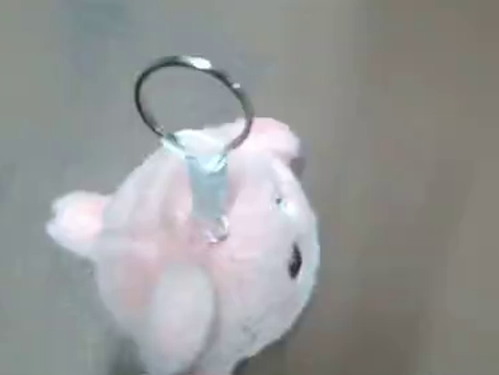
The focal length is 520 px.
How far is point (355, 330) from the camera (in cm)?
22.4
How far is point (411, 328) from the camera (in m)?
0.229
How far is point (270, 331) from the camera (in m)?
0.161
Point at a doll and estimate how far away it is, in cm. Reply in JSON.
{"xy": [207, 256], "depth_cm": 14.2}
